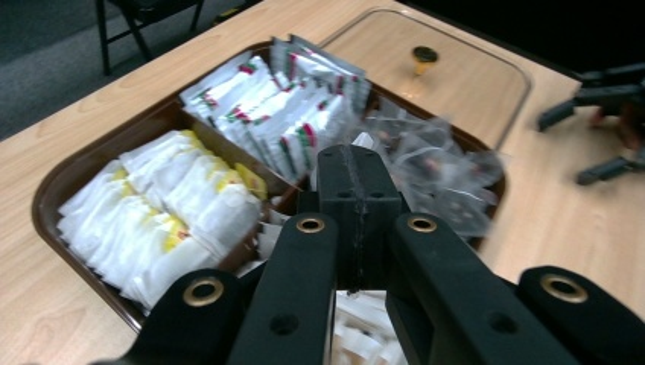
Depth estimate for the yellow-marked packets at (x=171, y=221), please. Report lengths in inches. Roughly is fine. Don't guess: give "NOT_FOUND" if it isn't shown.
9 in
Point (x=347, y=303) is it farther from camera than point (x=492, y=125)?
no
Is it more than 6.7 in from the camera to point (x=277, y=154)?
yes
